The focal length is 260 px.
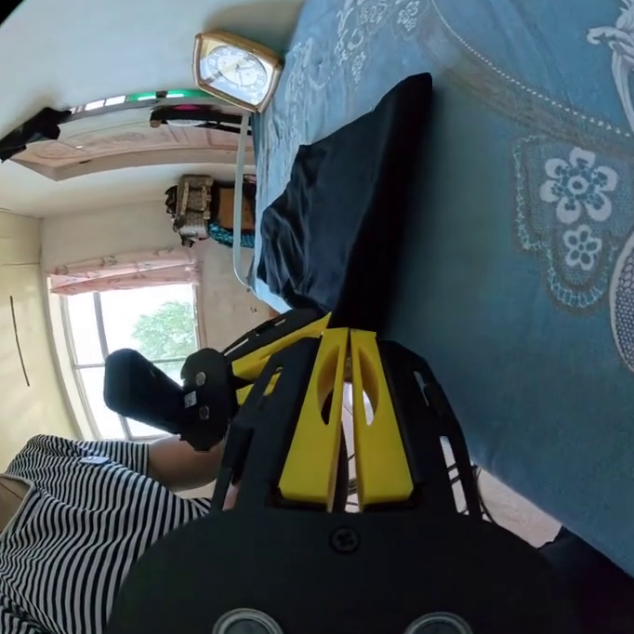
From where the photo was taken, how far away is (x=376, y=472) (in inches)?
2.33

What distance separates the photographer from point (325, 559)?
37mm

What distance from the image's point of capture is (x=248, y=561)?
0.121 ft

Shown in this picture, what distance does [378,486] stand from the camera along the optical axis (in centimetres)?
5.6

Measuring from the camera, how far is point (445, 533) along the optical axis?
0.038m

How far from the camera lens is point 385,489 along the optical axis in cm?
5.5

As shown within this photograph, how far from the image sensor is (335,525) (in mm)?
43

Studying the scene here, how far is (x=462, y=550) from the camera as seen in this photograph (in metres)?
0.034

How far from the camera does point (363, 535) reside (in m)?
0.041
